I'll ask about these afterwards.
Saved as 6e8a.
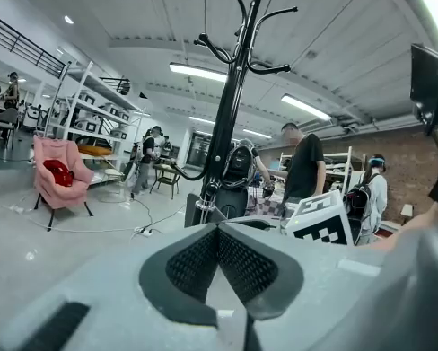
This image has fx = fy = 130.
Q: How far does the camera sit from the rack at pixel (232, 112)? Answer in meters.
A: roughly 0.32 meters
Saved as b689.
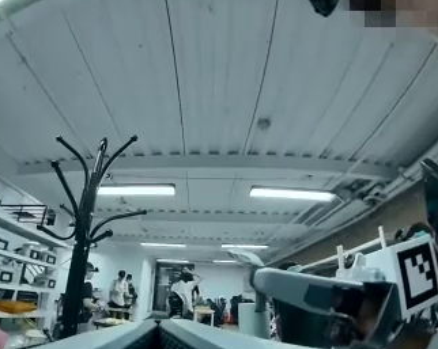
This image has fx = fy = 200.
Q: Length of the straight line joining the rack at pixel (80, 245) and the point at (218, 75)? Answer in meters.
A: roughly 1.73 meters
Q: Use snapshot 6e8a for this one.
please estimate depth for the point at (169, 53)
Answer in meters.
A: roughly 1.85 meters
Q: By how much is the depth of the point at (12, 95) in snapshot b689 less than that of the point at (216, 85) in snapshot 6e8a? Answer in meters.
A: 1.44 meters
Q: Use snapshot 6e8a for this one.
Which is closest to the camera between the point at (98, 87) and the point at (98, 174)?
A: the point at (98, 87)
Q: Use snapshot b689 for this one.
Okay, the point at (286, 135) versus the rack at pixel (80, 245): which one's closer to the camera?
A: the rack at pixel (80, 245)
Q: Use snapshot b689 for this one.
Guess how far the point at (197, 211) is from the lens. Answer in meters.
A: roughly 4.15 meters
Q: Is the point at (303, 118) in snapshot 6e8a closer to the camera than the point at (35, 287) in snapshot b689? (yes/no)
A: no
